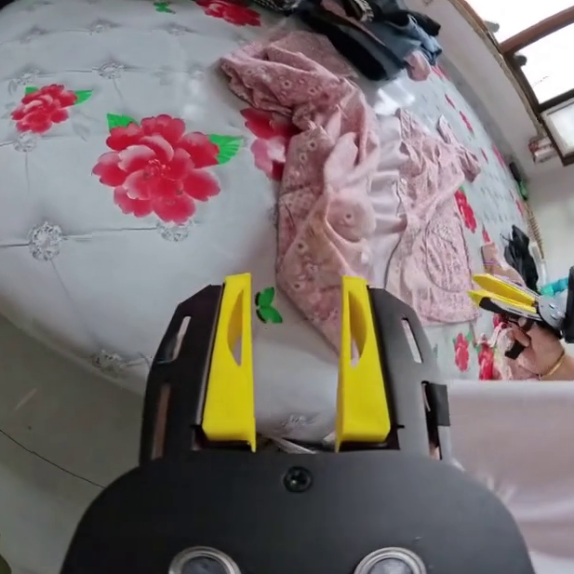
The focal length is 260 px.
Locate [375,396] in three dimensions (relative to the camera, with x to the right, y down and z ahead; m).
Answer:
(0.025, 0.032, 0.070)

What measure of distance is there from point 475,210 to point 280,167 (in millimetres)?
738

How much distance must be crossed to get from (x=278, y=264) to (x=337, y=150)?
168mm

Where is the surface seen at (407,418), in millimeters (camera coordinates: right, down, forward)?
(33, 37, 64)

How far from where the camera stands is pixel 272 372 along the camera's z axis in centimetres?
26.9

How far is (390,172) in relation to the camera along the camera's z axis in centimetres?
42.3

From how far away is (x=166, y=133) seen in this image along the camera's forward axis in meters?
0.258

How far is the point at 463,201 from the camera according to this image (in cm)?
65.4

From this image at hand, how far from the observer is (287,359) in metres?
0.279

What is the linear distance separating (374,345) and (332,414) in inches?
9.86

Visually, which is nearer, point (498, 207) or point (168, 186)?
point (168, 186)

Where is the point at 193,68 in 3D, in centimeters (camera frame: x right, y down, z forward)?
(-14.3, -31.4, 28.8)

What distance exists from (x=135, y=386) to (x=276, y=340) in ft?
0.503

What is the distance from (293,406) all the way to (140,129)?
0.358 meters

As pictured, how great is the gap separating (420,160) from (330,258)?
431 mm

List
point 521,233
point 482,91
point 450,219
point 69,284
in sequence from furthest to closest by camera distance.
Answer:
point 482,91, point 521,233, point 450,219, point 69,284

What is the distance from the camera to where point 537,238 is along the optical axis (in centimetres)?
128.7

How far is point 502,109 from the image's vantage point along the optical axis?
47.15 inches

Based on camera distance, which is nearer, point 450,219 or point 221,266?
point 221,266

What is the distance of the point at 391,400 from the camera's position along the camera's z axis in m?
0.069

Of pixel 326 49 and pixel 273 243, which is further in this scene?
pixel 326 49

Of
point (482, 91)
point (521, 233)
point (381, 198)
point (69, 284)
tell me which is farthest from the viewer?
point (482, 91)

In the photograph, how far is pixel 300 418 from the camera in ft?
0.914
